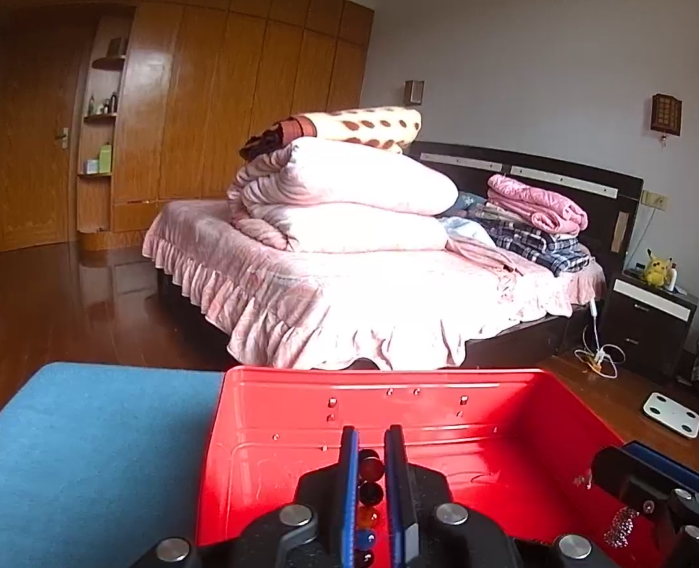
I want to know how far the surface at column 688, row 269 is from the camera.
1.66 meters
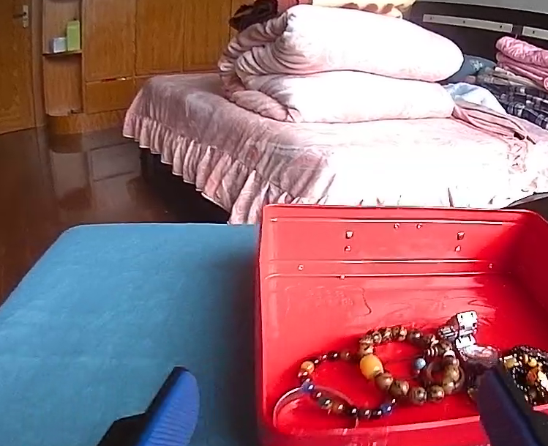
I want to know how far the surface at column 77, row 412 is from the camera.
0.24 meters
